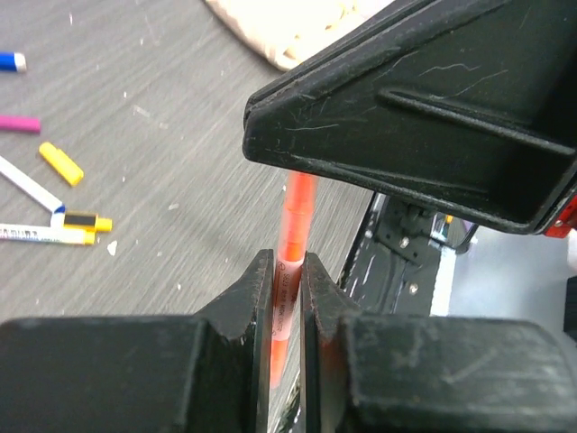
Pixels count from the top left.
(1) How much farther from the viewer is the grey wood-grain table at 179,108 than the orange marker pen at 296,225?
Solution: It's 262 mm farther away.
(2) From the camera's viewpoint, is the spot at pixel 193,50 closer in than the spot at pixel 10,269?
Solution: No.
(3) Checking: how far is the spot at pixel 424,256 from my camera right now?
Solution: The spot at pixel 424,256 sits about 425 mm away.
(4) Estimate the distance from the camera to the spot at pixel 530,79.
Solution: Roughly 86 mm from the viewpoint.
(5) Estimate the camera's range to the spot at pixel 343,94.
Solution: It's roughly 84 mm from the lens.
(6) Which is closest to the camera between the spot at pixel 221,60 and the spot at pixel 282,130?
Solution: The spot at pixel 282,130 is closer to the camera.
(7) How far is the orange marker pen at 296,225 from the grey wood-grain table at 179,108?
Solution: The distance is about 314 mm.
